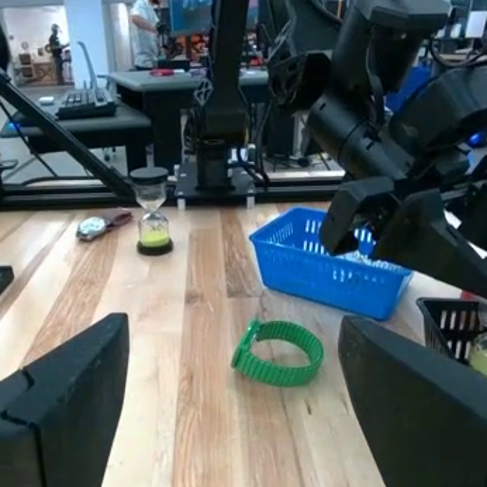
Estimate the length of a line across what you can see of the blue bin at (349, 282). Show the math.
True size ≈ 15.2 cm
Opposite edges: (250, 235), (407, 282)
Apparent size = √((407 - 250)² + (282 - 235)²) = 164 px
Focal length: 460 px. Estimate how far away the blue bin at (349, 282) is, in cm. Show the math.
Distance = focal length · true size / apparent size = 460 · 15.2 / 164 = 42.6 cm
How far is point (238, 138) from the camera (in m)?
0.694
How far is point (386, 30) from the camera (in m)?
0.306
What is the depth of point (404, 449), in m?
0.079
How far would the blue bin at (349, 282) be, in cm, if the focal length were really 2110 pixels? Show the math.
Distance = focal length · true size / apparent size = 2110 · 15.2 / 164 = 195.6 cm
